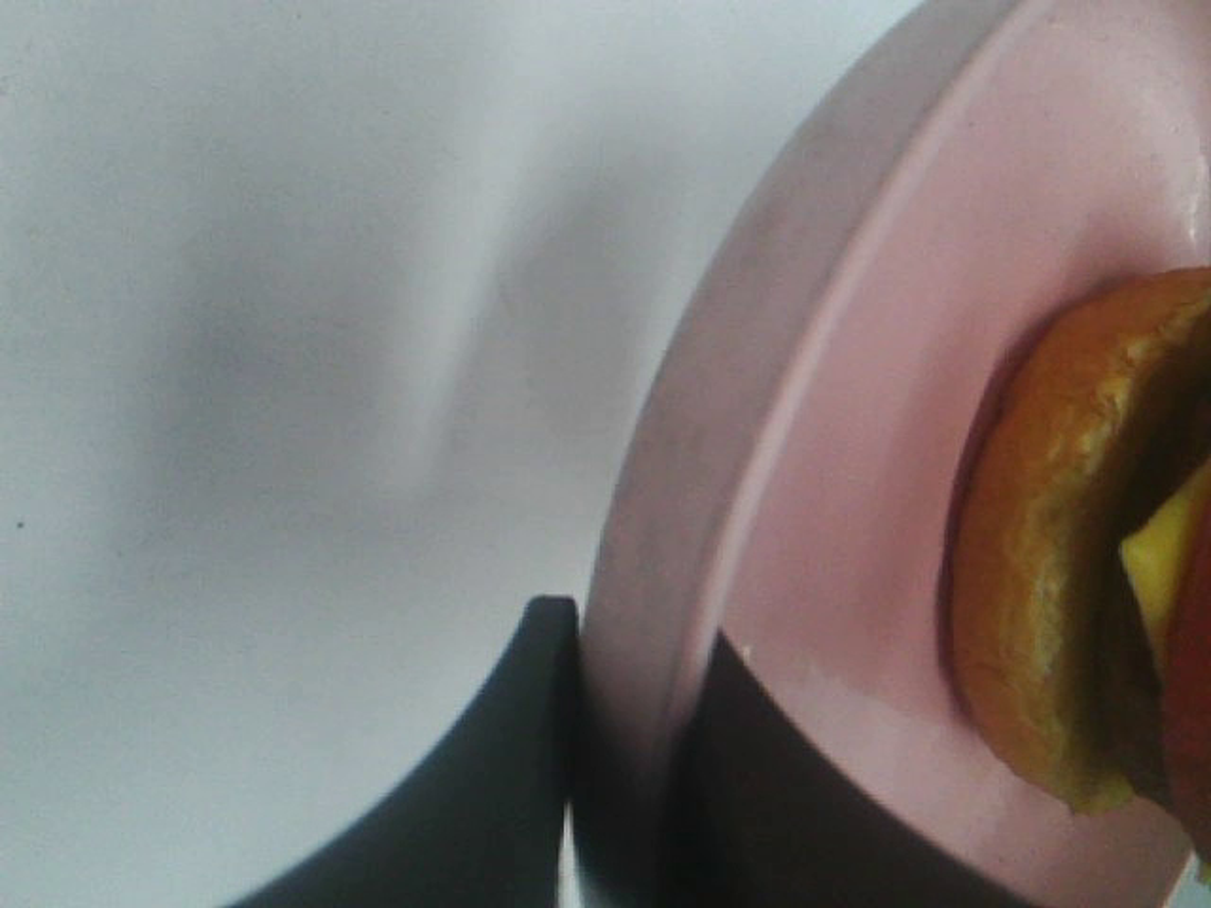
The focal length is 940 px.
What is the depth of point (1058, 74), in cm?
13.9
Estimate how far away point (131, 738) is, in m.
0.181
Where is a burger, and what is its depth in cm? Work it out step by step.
Pixel: (1083, 530)
Edge pixels: (1079, 303), (1079, 810)
Size in pixels = 810 − 303 = 507 px
Real size ≈ 8.5 cm
Distance from the camera = focal length × real size ÷ size in pixels = 940 × 8.5 ÷ 507 = 15.8 cm
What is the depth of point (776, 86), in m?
0.275
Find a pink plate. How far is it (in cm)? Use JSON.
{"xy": [1007, 161], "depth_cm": 14.1}
